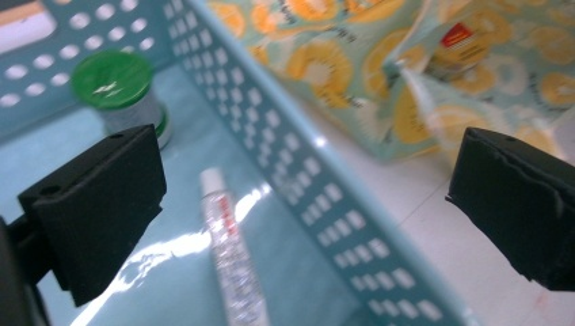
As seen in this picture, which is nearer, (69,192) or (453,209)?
(69,192)

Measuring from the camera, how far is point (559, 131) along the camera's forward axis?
249 mm

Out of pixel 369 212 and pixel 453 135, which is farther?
pixel 453 135

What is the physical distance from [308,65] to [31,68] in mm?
168

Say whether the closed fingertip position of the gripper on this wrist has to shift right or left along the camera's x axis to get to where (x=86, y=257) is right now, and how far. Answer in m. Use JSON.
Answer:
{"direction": "left", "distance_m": 0.046}

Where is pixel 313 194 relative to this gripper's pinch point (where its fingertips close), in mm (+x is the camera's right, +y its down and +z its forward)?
(9, 21, 40)

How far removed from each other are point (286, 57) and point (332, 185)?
11.2 cm

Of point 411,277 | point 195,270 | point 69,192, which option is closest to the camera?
point 69,192

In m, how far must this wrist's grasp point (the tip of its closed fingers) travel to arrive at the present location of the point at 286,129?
0.030

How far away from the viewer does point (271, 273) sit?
6.95 inches

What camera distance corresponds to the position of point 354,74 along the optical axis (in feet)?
0.621

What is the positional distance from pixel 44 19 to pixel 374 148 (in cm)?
21.7

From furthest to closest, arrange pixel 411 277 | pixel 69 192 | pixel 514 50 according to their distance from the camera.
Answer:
1. pixel 514 50
2. pixel 411 277
3. pixel 69 192

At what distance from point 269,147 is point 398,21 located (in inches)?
4.16

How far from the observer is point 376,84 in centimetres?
19.2

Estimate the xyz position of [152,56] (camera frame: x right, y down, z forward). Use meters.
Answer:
(-0.099, -0.078, 0.215)

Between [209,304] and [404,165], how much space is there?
0.540 feet

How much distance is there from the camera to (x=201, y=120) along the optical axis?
0.211 metres

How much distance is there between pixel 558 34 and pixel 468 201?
33.7 cm

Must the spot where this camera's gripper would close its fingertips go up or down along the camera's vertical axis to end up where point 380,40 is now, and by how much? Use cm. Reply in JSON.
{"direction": "up", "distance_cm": 7.0}

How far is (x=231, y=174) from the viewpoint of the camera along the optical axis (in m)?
0.198

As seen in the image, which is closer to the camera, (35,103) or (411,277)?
(411,277)

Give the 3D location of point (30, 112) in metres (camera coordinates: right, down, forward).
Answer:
(-0.168, -0.033, 0.190)

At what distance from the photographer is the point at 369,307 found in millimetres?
164

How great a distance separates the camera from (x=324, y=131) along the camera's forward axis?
22.3cm

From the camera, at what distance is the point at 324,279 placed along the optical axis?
0.179 m

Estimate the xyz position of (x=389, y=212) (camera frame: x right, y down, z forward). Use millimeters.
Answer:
(71, 34, 205)
